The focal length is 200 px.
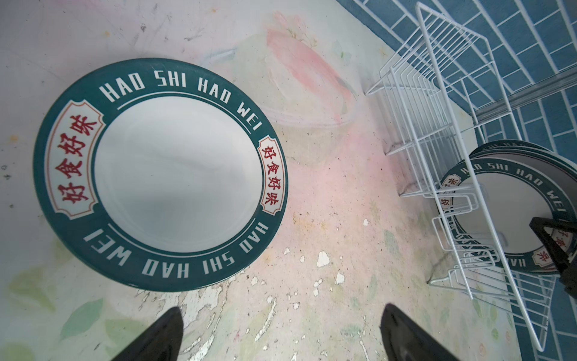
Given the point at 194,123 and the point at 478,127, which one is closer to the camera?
the point at 194,123

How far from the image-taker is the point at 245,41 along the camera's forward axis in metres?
0.27

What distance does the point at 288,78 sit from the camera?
290mm

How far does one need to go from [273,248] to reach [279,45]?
0.878ft

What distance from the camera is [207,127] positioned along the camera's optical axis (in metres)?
0.20

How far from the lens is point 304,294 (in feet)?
0.78

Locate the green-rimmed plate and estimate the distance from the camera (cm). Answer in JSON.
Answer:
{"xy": [162, 174], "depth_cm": 17.3}

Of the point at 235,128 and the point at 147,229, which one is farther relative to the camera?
the point at 235,128

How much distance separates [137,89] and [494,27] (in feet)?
2.33

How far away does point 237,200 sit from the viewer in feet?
0.64

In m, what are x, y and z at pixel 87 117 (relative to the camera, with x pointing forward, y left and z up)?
(0.144, 0.138, 0.054)

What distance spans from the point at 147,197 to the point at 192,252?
0.06m

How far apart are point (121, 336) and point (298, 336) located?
16.3 cm

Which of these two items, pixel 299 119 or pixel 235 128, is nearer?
pixel 235 128

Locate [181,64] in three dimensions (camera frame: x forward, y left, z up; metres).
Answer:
(0.177, 0.087, 0.108)

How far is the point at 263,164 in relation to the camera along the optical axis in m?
0.21

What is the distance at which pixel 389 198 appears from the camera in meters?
0.35

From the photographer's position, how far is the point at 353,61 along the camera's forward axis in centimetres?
38.0
